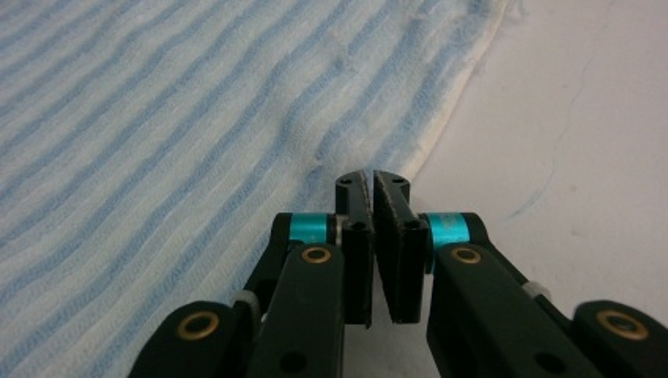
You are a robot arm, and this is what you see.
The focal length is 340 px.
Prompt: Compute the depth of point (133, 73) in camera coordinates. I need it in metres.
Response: Approximately 0.155 metres.

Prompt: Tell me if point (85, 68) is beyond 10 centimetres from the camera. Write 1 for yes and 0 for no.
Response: 1

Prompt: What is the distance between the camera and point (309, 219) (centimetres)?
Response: Approximately 8.3 centimetres.

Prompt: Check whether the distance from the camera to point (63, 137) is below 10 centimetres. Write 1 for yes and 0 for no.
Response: 0

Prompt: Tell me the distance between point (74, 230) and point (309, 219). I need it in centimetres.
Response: Approximately 9.3 centimetres.

